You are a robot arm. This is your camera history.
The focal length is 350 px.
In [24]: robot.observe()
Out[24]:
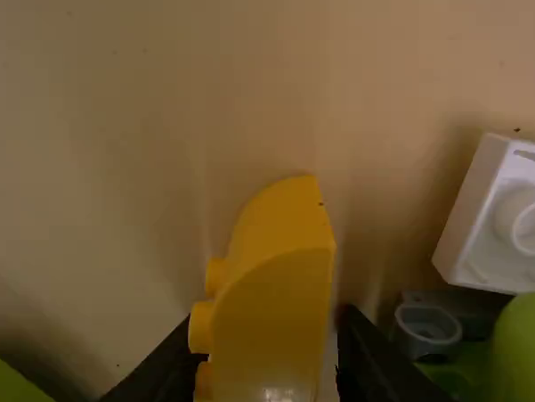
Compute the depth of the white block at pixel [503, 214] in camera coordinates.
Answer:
7.0 cm
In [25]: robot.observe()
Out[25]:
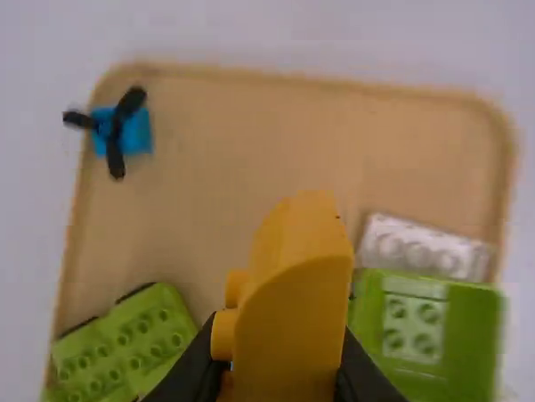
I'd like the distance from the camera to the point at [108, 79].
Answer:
25.4 cm
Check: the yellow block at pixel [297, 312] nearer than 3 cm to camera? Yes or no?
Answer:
no
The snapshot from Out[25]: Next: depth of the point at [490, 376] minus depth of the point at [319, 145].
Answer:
-6.9 cm
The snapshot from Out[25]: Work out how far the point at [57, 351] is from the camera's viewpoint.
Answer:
22.2 cm
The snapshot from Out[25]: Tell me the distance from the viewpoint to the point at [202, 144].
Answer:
23.8 cm
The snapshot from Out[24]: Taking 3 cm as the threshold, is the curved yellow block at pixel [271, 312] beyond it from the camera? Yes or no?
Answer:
yes
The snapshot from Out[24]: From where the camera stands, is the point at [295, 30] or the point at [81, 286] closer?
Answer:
the point at [295, 30]
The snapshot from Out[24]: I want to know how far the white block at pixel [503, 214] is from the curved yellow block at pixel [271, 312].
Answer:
5.1 cm
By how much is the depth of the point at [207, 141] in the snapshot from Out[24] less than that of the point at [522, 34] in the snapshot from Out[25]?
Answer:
12.2 cm
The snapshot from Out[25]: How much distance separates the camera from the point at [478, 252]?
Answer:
20.2 cm
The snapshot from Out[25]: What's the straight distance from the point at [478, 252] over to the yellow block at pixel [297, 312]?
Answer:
18.0 cm
